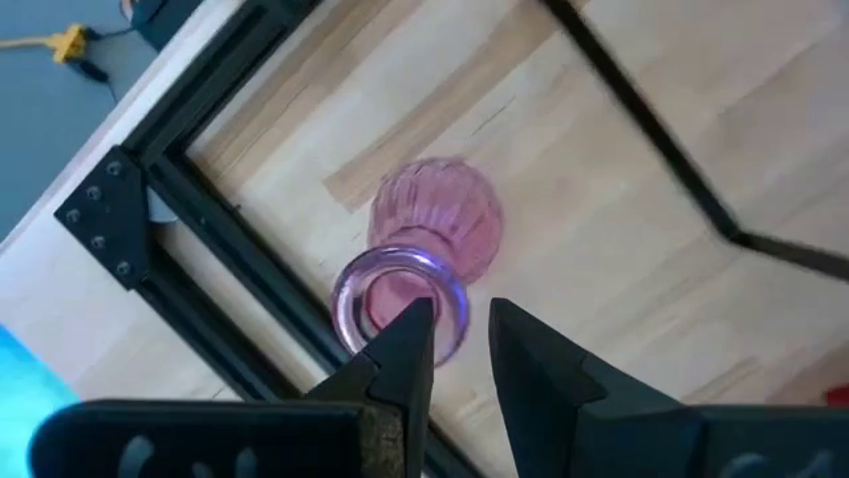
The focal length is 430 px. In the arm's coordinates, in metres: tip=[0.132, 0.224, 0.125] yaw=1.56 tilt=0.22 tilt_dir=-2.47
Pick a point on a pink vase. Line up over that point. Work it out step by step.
Pink vase: at (429, 270)
Going straight down, the gripper lands at: (467, 318)
Error right in the picture ≈ -0.009 m
Error up in the picture ≈ 0.013 m
Picture right, in the arm's axes = (cos(yaw), sin(yaw)) = (cos(1.56), sin(1.56)) = (0.011, 1.000)
Picture up, in the arm's axes = (-sin(yaw), cos(yaw)) = (-1.000, 0.011)
Move = error right × picture right + error up × picture up = -0.009 × (0.011, 1.000) + 0.013 × (-1.000, 0.011) = (-0.013, -0.009) m
Target = tip + move = (0.132, 0.224) + (-0.013, -0.009) = (0.119, 0.215) m
Distance to move = √((-0.013)² + (-0.009)²) = 0.016 m
Lined up already (within 0.02 m)? 0.016 < 0.02, so yes
